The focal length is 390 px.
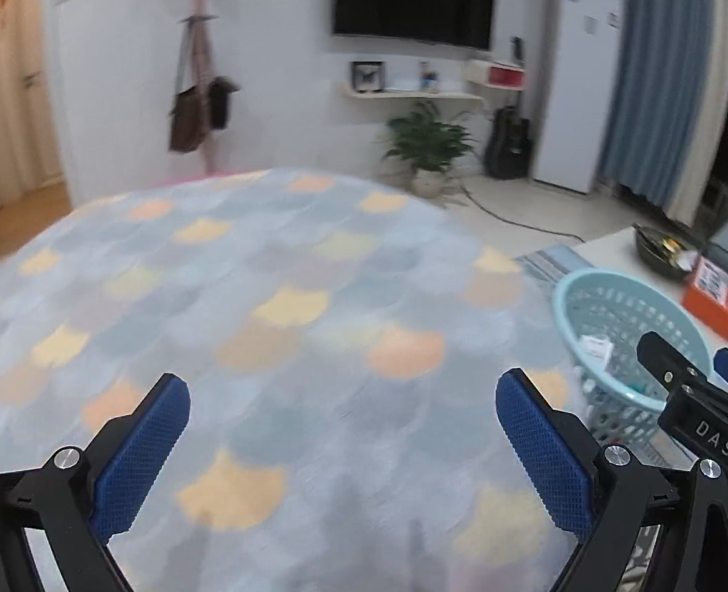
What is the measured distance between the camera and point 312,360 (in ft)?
0.828

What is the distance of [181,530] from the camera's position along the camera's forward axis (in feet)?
0.511

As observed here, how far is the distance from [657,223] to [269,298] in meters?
3.035

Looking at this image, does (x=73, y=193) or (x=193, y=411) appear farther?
(x=73, y=193)

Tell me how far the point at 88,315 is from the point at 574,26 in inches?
111.85

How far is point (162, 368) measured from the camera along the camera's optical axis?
9.24 inches

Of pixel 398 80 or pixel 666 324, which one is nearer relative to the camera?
pixel 666 324

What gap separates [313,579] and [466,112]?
2.547 metres

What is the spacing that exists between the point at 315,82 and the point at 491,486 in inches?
75.08

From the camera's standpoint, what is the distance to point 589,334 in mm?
545

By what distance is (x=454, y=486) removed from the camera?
18.9 centimetres

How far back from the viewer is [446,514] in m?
0.176

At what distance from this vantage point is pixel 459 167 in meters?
2.440

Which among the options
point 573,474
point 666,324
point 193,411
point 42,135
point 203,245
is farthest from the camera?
point 42,135

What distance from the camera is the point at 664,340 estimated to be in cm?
16.2

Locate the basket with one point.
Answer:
[571, 299]

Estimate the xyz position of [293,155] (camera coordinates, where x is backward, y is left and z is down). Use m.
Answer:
(-1.851, 0.359, -0.715)

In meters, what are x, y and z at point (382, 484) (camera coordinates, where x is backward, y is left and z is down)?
(-0.189, -0.011, 0.101)
